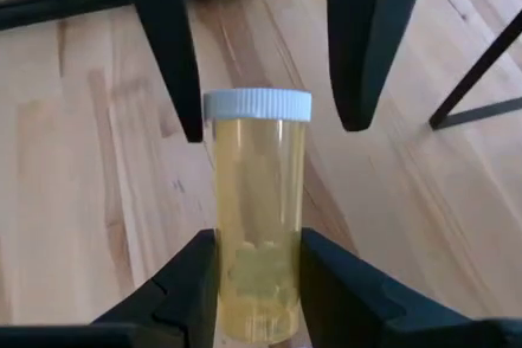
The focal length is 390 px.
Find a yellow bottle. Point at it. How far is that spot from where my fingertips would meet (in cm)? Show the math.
Where the fingertips would meet: pixel (261, 244), depth ~ 10.9 cm
Yellow bottle: pixel (259, 117), depth ~ 8.9 cm
Forward = object depth - fingertip depth = 8.9 - 10.9 = -2.0 cm
Right of the fingertips ~ -0.2 cm
Down from the fingertips ~ -3.3 cm
Total distance = sqrt(forward**2 + right**2 + down**2) = sqrt((-2.0)**2 + (-0.2)**2 + (-3.3)**2) = 3.9 cm
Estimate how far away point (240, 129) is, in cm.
9.1
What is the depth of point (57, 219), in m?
0.316
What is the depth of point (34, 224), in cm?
31.5
